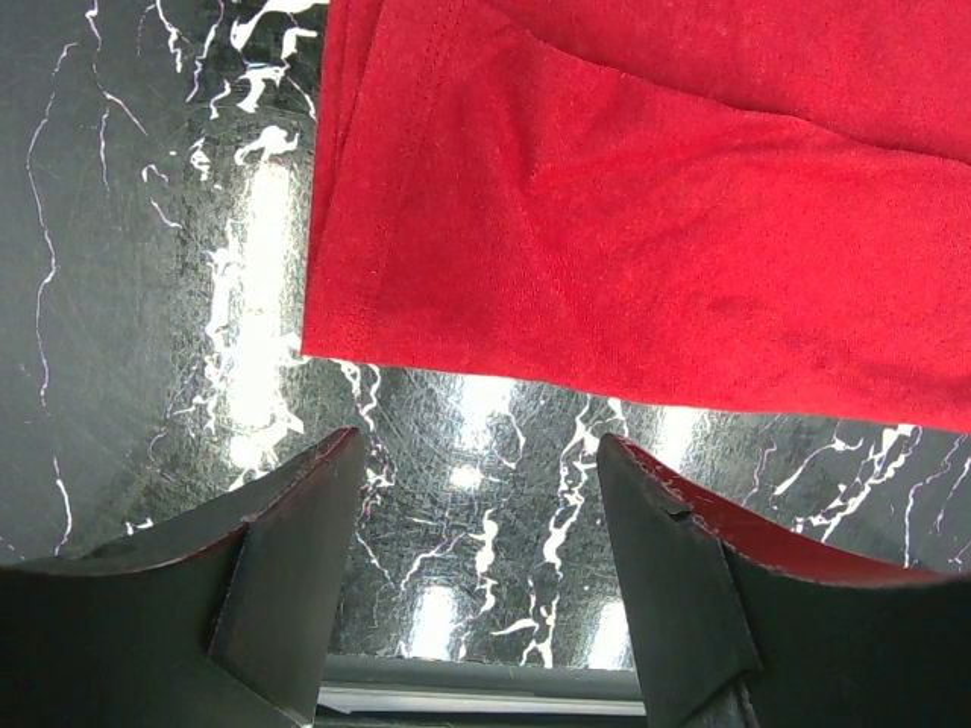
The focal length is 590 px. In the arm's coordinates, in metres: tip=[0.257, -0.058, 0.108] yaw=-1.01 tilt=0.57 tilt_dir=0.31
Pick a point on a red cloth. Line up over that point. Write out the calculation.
Red cloth: at (700, 203)
Going straight down, the gripper lands at: (446, 346)
Gap right in the image ≈ 0.102 m
Gap up in the image ≈ 0.055 m
Image right, in the arm's axes = (cos(yaw), sin(yaw)) = (cos(-1.01), sin(-1.01)) = (0.532, -0.847)
Image up, in the arm's axes = (-sin(yaw), cos(yaw)) = (0.847, 0.532)
Move = gap right × image right + gap up × image up = 0.102 × (0.532, -0.847) + 0.055 × (0.847, 0.532) = (0.101, -0.057) m
New position = tip + move = (0.257, -0.058) + (0.101, -0.057) = (0.358, -0.115) m
Distance to move = √(0.101² + (-0.057)²) = 0.116 m
Lined up already (within 0.02 m)? 0.116 ≥ 0.02, so no
